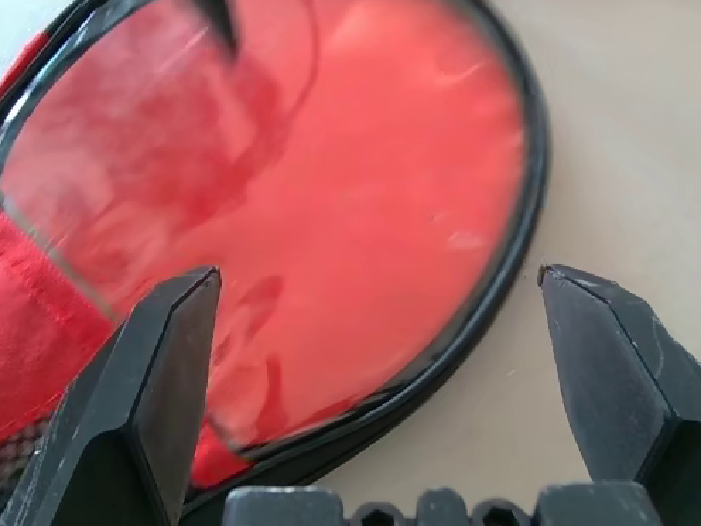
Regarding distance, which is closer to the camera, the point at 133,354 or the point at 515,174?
the point at 133,354

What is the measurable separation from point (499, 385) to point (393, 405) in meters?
0.034

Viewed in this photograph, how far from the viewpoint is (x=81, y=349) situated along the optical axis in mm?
163

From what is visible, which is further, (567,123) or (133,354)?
(567,123)

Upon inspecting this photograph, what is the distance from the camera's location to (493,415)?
0.562ft

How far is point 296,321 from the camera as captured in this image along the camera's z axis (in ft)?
0.565

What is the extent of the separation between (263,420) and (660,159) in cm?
15.7

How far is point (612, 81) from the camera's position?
0.656 feet

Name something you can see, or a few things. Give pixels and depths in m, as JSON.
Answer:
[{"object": "ping-pong paddle", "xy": [358, 154], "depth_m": 0.187}]

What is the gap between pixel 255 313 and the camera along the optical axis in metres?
0.173

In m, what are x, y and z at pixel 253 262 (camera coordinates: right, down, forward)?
(-0.031, 0.000, 0.178)

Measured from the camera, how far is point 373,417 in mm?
164

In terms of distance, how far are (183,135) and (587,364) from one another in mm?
147

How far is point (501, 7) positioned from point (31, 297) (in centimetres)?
19.2

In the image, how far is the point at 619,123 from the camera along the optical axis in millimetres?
196

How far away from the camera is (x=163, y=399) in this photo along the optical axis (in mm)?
89

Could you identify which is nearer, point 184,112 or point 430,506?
point 430,506

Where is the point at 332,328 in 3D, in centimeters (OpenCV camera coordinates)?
(-0.5, 2.0, 17.1)
